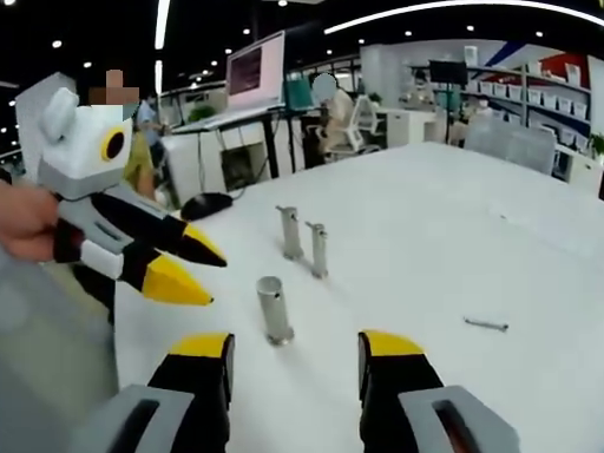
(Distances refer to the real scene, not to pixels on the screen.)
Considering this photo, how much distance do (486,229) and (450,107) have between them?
3727 millimetres

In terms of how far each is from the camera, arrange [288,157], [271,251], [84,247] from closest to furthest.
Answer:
[84,247] → [271,251] → [288,157]

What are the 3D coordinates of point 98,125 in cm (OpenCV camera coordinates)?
(-13.8, -6.9, 11.8)

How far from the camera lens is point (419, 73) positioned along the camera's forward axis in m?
3.899

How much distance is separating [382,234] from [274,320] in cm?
22.3

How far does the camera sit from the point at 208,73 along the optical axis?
4286 millimetres

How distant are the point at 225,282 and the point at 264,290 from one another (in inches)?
4.87

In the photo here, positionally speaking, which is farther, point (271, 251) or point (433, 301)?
point (271, 251)

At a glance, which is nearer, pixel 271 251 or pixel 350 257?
pixel 350 257

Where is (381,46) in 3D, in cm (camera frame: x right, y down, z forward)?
(181.6, -394.3, 426.2)

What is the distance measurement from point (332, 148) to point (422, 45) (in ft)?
13.853

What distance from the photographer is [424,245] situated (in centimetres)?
31.3

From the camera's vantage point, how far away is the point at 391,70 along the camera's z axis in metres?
4.353

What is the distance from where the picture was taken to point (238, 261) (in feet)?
1.047

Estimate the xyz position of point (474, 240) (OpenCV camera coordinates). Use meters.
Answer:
(0.258, 0.021, 0.308)

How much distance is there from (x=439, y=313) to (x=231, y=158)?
2394 mm

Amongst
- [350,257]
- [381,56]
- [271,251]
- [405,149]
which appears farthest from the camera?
[381,56]

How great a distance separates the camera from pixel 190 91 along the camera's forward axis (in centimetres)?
424.0

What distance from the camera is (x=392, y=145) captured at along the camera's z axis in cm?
328.0

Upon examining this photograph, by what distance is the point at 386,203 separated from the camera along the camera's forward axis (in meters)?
0.441

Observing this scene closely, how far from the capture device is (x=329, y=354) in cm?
18.9

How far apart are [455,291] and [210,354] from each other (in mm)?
252
